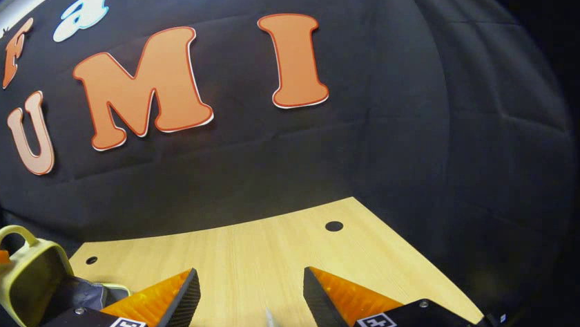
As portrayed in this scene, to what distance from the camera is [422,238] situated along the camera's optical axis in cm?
71.7

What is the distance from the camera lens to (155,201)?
545mm

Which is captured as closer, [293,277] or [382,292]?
[382,292]

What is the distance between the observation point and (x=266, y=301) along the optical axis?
1.205 ft

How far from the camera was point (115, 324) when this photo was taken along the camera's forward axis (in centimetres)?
4.5

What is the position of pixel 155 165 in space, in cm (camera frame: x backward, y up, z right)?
(-50.7, -0.3, -35.1)

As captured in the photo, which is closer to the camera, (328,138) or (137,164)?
(137,164)

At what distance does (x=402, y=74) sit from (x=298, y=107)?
1.280ft

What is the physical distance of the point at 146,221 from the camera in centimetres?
56.2

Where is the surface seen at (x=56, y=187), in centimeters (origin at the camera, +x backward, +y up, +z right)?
(-40.7, -7.7, -74.2)

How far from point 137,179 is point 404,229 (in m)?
0.979

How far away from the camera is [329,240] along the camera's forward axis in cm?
54.0

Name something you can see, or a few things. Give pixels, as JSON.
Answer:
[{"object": "suitcase", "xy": [30, 272]}]

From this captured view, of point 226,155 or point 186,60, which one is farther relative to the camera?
point 226,155

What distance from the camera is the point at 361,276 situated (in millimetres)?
406

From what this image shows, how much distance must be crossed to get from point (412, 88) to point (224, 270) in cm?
83.1

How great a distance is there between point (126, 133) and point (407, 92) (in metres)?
0.846

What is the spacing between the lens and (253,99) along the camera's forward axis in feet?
1.712
